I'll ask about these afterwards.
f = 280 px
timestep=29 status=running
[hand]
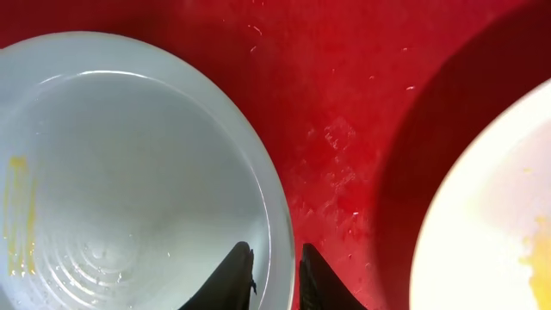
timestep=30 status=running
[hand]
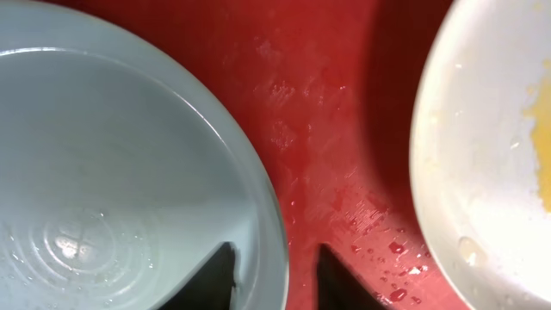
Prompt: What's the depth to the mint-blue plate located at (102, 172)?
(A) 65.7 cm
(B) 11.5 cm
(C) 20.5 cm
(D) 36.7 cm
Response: (B) 11.5 cm

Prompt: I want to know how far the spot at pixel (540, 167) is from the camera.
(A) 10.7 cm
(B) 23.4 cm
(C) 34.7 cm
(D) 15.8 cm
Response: (A) 10.7 cm

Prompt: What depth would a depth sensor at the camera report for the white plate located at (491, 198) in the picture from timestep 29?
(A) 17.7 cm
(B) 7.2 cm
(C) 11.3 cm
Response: (C) 11.3 cm

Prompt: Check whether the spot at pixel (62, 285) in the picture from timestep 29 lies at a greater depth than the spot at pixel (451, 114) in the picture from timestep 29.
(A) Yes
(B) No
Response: (A) Yes

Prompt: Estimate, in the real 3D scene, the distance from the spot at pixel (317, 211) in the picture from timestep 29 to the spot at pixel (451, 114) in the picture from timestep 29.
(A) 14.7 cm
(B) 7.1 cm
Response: (B) 7.1 cm

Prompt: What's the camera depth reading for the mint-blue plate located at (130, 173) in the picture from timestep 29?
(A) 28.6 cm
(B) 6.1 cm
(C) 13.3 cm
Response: (C) 13.3 cm

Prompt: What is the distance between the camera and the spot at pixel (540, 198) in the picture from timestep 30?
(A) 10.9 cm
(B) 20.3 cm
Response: (A) 10.9 cm

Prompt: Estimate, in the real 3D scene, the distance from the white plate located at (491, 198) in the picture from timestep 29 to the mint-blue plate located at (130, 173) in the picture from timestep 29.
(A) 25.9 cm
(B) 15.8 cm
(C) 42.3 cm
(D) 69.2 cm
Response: (B) 15.8 cm

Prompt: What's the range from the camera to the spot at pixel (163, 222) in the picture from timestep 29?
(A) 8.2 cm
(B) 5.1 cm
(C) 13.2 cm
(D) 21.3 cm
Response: (C) 13.2 cm

